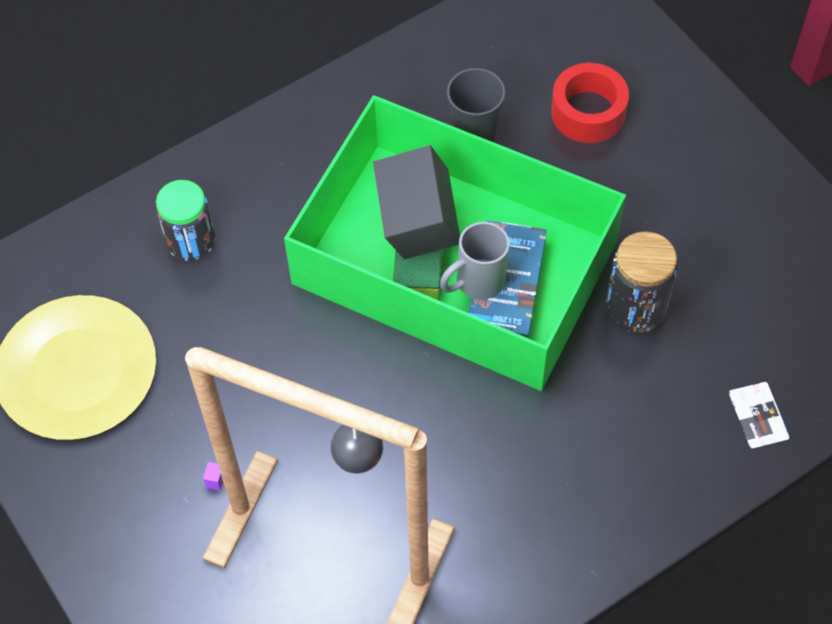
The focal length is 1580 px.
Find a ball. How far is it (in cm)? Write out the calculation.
Pixel: (355, 450)
Endpoints: (331, 443), (379, 461)
Span in the image = √((379 − 331)² + (461 − 443)²) = 51 px
Real span ≈ 5.4 cm
Depth = focal length × real span / span in the image = 1580 × 5.4 / 51 = 167.3 cm
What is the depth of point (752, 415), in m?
2.096
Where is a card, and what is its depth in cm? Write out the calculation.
Pixel: (759, 415)
Endpoints: (747, 386), (770, 443)
Span in the image = √((770 − 747)² + (443 − 386)²) = 61 px
Real span ≈ 8.3 cm
Depth = focal length × real span / span in the image = 1580 × 8.3 / 61 = 215.0 cm
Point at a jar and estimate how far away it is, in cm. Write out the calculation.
Pixel: (185, 220)
Endpoints: (161, 226), (210, 214)
Span in the image = √((210 − 161)² + (226 − 214)²) = 50 px
Real span ≈ 6.8 cm
Depth = focal length × real span / span in the image = 1580 × 6.8 / 50 = 214.9 cm
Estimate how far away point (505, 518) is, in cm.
203.1
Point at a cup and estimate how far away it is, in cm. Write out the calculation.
Pixel: (476, 101)
Endpoints: (466, 132), (481, 68)
Span in the image = √((481 − 466)² + (132 − 68)²) = 66 px
Real span ≈ 9.4 cm
Depth = focal length × real span / span in the image = 1580 × 9.4 / 66 = 225.0 cm
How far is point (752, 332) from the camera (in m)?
2.157
